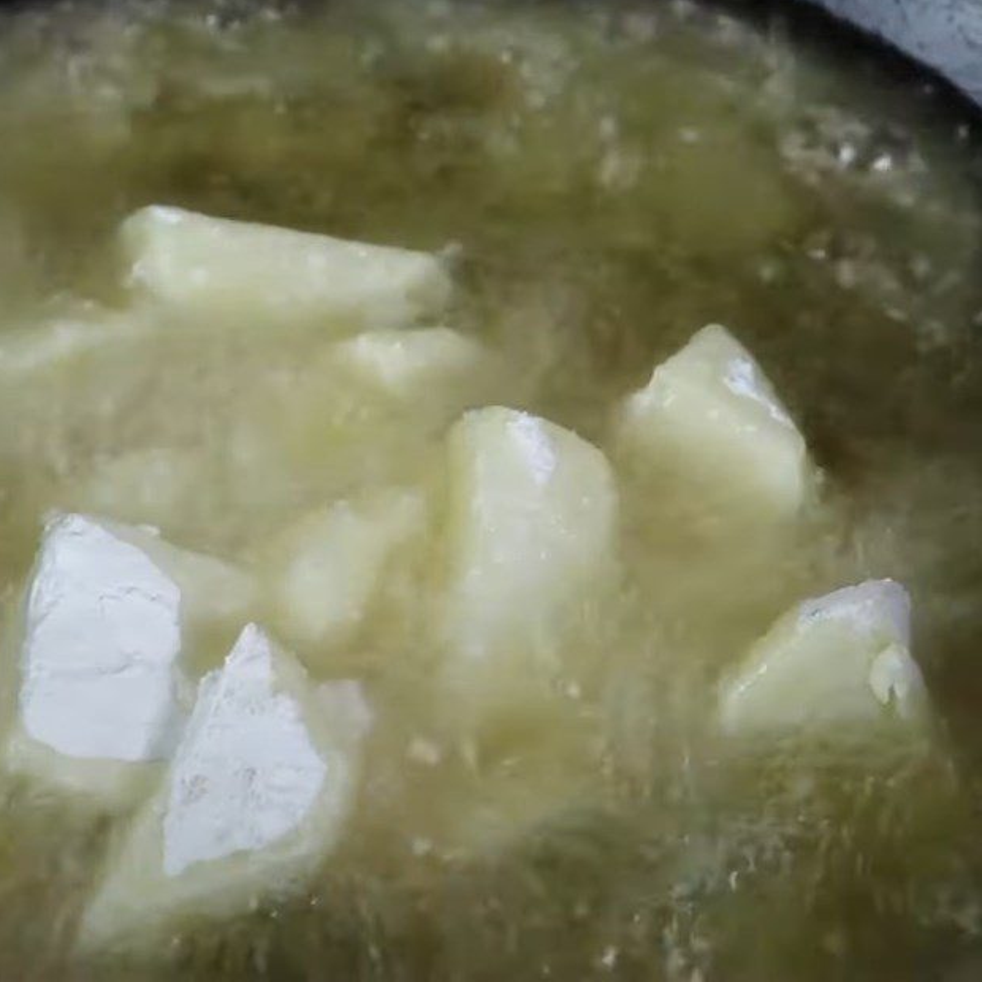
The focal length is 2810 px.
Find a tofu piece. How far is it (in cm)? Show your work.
Location: (276, 271)
Edge pixels: (124, 249), (450, 293)
Apparent size = sqrt((450 - 124)^2 + (293 - 249)^2) = 329 px
True size: about 4.7 cm
Distance from the camera = focal length * true size / apparent size = 2810 * 4.7 / 329 = 40.1 cm
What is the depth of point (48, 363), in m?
0.39
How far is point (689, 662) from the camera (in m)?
0.36
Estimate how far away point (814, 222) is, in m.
0.42
